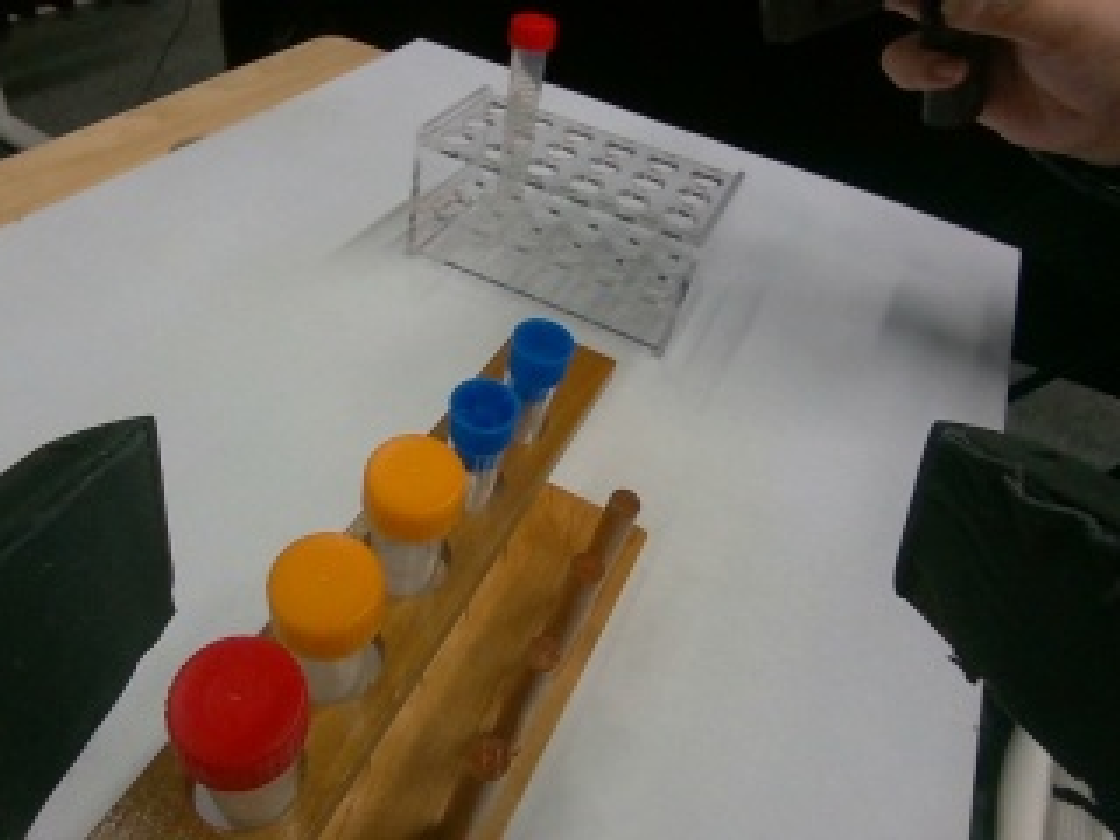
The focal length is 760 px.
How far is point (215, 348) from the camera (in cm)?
35.9
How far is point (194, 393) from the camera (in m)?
0.337
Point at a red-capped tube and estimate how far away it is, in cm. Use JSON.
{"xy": [239, 719], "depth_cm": 11.3}
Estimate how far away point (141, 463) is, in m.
0.079
